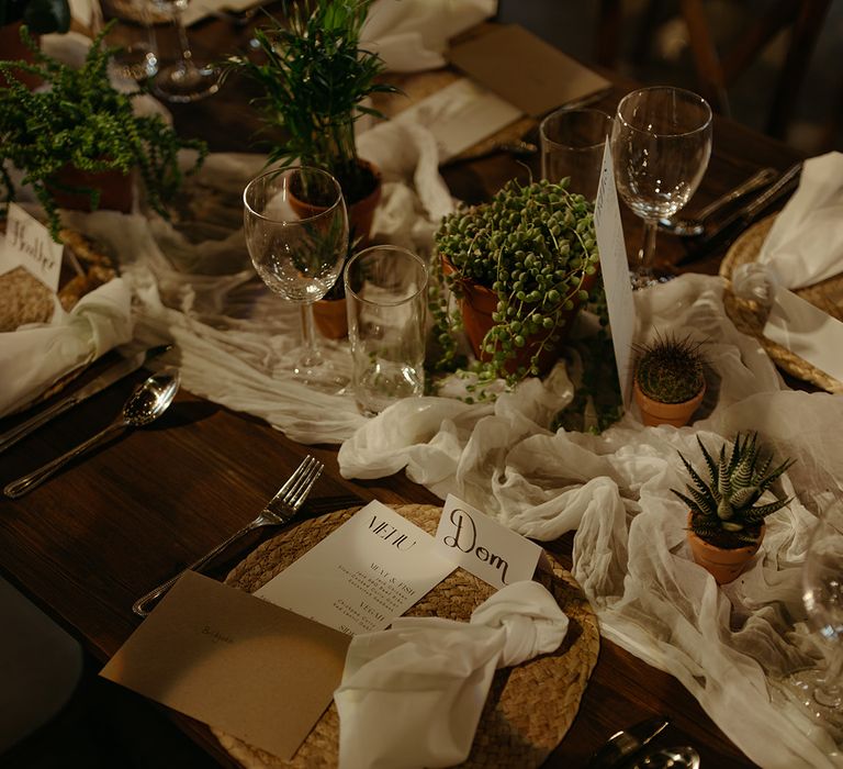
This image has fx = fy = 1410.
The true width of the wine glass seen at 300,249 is 8 centimetres.
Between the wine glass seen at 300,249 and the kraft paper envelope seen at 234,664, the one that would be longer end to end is the wine glass.
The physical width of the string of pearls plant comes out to 15 centimetres.
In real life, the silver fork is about 19 centimetres long.
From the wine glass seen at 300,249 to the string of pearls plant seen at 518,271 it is 18 centimetres.
